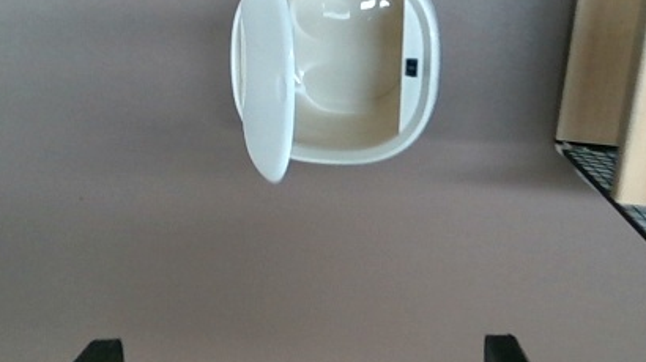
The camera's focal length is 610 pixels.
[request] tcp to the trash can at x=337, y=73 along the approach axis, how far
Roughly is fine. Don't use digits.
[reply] three hundred sixty-nine millimetres
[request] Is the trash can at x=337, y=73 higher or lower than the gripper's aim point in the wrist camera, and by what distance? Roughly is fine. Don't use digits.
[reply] forty-eight millimetres up
